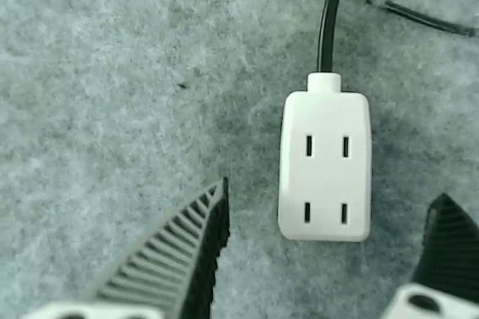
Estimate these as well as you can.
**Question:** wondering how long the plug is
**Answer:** I'd guess 52 mm.

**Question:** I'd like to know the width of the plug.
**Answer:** That'd be about 28 mm.

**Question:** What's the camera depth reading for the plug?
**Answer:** Around 120 mm.

